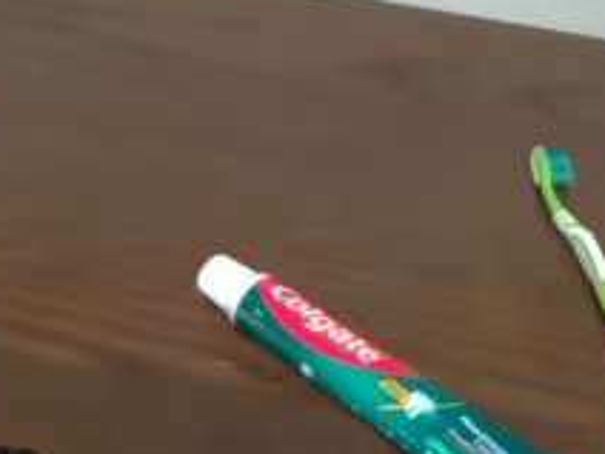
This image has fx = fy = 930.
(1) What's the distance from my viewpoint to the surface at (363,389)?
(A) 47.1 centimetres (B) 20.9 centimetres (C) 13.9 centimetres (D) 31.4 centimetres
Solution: D
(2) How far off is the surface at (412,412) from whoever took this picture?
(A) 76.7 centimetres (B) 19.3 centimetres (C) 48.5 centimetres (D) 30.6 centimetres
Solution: D
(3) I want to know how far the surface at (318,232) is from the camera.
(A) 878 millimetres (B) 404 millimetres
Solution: B
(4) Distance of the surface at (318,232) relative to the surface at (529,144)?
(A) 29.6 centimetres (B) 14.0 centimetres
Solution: B
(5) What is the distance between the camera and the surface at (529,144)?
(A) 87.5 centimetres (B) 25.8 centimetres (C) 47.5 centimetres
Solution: C
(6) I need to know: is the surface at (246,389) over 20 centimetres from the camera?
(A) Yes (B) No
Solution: A
